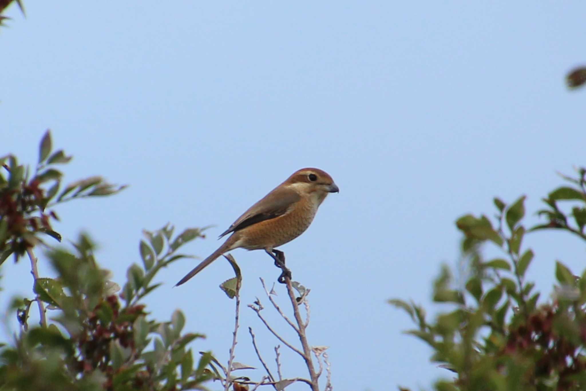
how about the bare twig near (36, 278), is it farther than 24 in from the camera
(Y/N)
Y
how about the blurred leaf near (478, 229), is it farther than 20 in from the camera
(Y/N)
Y
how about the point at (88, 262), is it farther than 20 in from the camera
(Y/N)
Y
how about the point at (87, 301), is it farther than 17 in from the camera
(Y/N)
Y
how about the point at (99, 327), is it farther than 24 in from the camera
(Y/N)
Y
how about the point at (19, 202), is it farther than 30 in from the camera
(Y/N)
Y
